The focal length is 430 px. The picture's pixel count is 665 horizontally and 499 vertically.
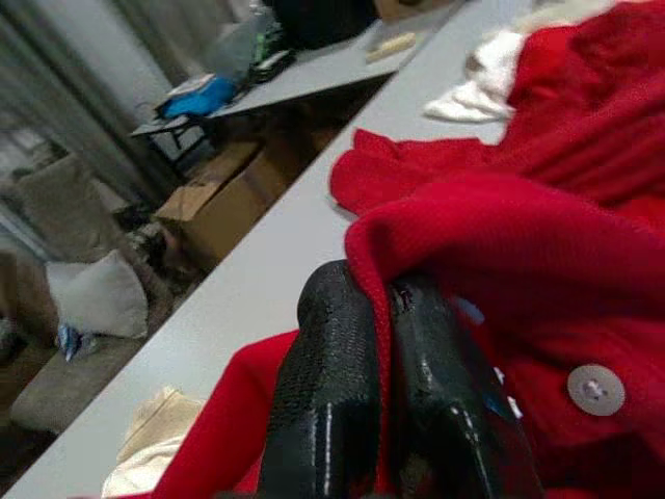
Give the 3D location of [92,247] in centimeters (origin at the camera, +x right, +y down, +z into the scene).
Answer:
(-65.4, -0.2, 114.3)

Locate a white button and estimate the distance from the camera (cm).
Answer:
(595, 387), 8.8 cm

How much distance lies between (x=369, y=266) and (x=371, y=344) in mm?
15

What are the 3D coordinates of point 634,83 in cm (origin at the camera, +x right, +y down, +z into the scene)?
(26.9, -14.7, 37.0)

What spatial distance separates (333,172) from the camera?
59.7 centimetres

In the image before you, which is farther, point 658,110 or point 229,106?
point 229,106

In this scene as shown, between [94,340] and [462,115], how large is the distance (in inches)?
42.38

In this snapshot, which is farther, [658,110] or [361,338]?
[658,110]

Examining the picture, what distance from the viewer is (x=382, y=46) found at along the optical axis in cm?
96.7

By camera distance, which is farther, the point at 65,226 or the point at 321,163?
the point at 65,226

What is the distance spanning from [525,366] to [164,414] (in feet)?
1.221

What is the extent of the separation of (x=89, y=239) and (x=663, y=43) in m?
1.228

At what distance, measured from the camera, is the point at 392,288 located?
77mm

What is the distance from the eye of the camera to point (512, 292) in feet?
0.287

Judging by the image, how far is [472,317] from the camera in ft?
0.308

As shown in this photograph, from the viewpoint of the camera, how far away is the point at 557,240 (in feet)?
0.251

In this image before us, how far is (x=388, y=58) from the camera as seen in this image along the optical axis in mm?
935

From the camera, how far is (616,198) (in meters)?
0.351
